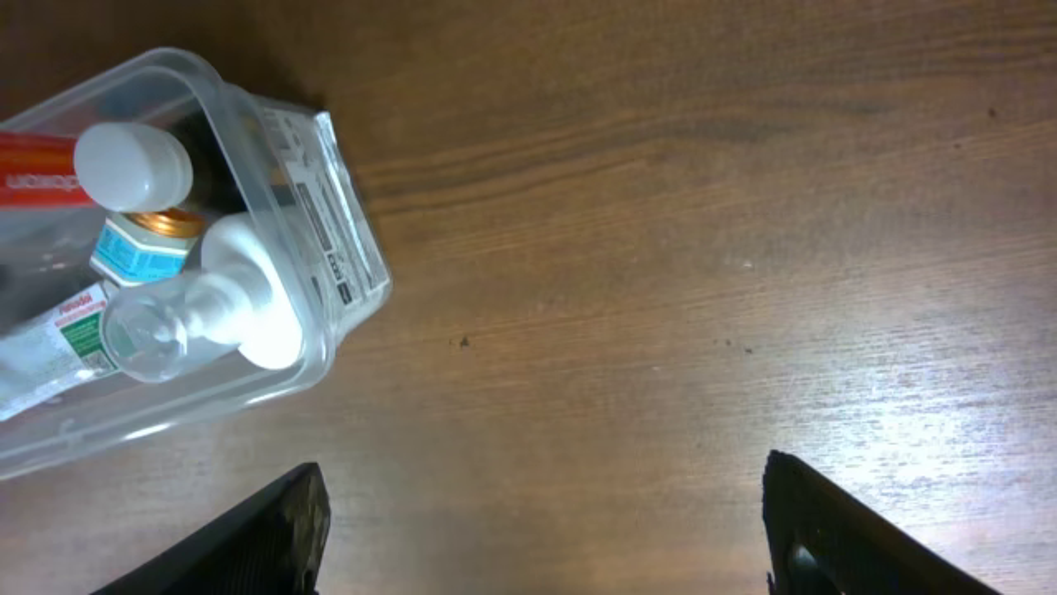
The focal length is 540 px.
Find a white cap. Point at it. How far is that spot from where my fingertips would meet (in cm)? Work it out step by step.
Where the fingertips would meet: at (522, 492), depth ≈ 9.5 cm
White cap: at (134, 171), depth ≈ 18.0 cm
Forward = object depth - fingertip depth = 18.0 - 9.5 = 8.5 cm
Right of the fingertips ≈ -13.1 cm
Down from the fingertips ≈ -7.7 cm
Straight-line distance = √(forward² + right² + down²) = √(8.5² + (-13.1)² + (-7.7)²) = 17.4 cm
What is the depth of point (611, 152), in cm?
26.5
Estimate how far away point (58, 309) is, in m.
0.30
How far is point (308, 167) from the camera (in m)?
0.24
